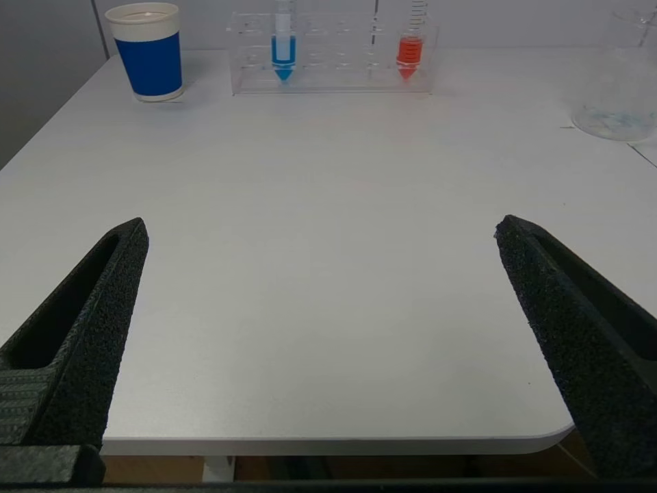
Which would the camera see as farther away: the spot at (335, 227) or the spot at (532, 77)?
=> the spot at (532, 77)
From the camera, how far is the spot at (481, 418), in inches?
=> 8.8 inches
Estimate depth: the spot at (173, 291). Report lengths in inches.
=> 10.9 inches
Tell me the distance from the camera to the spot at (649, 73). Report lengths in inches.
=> 16.4 inches
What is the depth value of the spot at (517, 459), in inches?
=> 9.2 inches
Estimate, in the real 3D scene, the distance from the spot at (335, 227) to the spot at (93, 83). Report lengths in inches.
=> 16.6 inches
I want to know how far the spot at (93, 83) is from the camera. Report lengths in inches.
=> 21.4 inches
